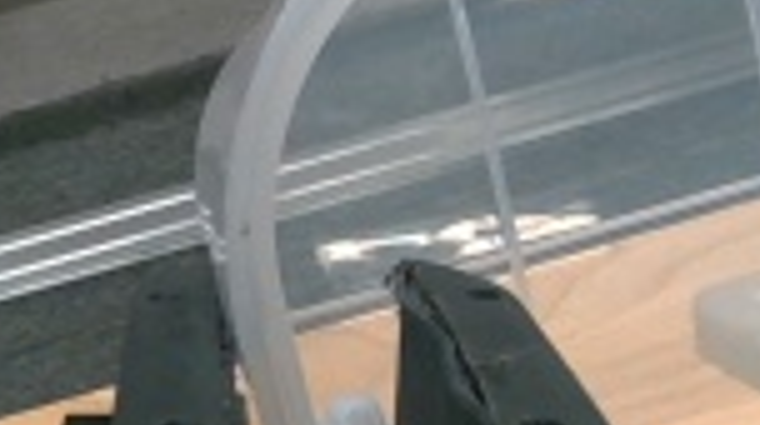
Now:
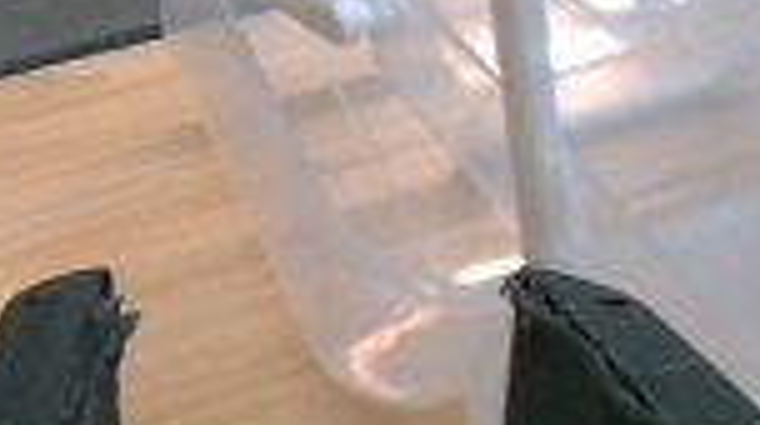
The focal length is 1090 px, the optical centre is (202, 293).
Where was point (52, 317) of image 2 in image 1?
on the gripper
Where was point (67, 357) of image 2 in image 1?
on the gripper
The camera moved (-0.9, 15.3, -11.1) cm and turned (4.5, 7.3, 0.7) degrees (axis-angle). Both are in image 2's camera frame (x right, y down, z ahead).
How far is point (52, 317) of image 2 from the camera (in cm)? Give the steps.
Same point in image 1: it moves with the camera, so can't triangulate
Depth ≈ 9.2 cm
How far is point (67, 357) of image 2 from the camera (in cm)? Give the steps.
Same point in image 1: it moves with the camera, so can't triangulate
Depth ≈ 8.6 cm
